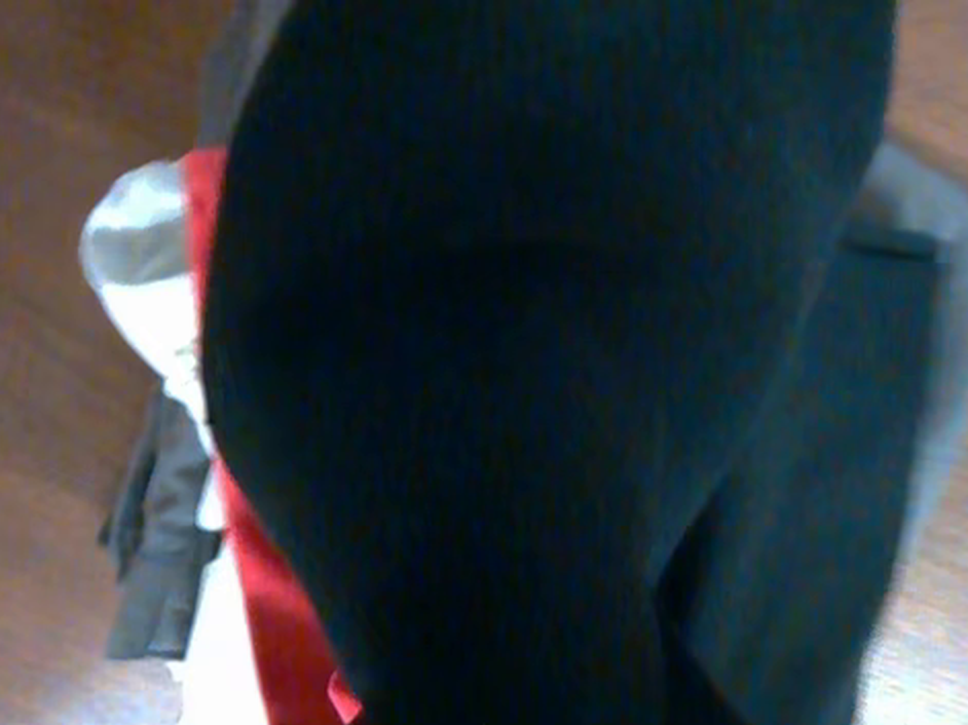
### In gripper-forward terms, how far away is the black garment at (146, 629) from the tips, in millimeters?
About 97 millimeters along the axis.

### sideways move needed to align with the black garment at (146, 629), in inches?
Estimate: 5.6 inches left.

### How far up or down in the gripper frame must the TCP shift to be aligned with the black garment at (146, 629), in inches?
Shift 4.4 inches down.

